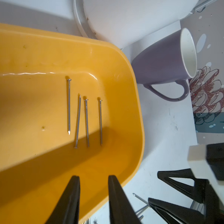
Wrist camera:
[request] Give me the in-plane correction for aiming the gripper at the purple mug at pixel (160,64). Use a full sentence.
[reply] The end effector points straight at the purple mug at pixel (160,64) after shifting 11.7 cm to the right and 5.4 cm up.
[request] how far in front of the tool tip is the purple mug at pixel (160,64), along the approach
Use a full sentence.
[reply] Moving straight along its axis, the tool tip reaches the level of the purple mug at pixel (160,64) after 17.2 cm.
